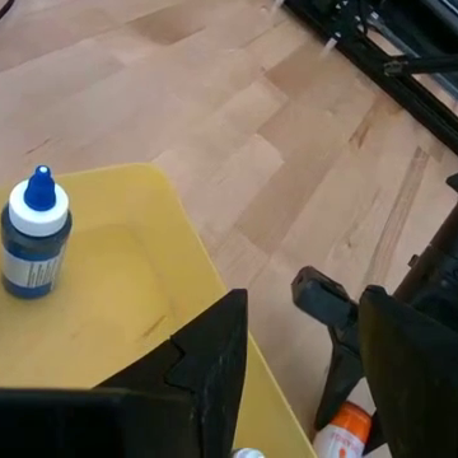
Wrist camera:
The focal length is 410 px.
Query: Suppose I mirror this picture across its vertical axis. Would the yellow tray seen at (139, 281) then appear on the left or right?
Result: Right
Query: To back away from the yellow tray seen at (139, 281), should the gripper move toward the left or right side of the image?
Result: Right
